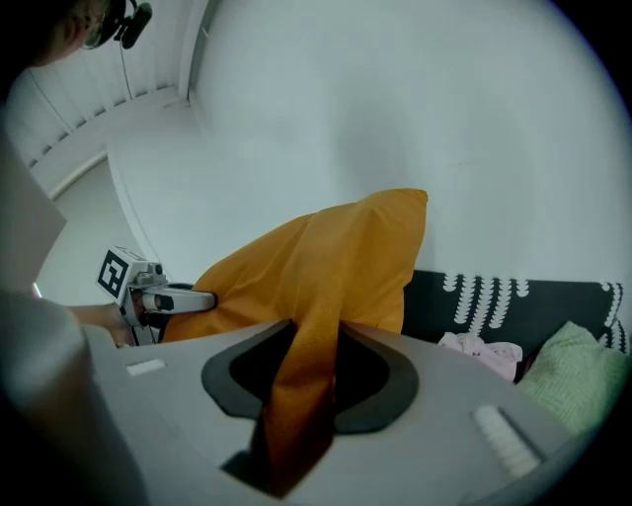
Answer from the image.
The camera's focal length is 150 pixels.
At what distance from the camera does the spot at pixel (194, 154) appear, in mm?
It's about 1171 mm away.
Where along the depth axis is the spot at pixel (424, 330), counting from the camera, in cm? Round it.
Depth: 51 cm.
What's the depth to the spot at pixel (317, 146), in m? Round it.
Close to 0.59 m.
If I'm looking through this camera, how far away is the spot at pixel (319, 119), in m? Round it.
Looks like 0.50 m.
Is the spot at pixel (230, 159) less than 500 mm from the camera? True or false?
False.
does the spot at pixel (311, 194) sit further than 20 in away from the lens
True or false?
True.
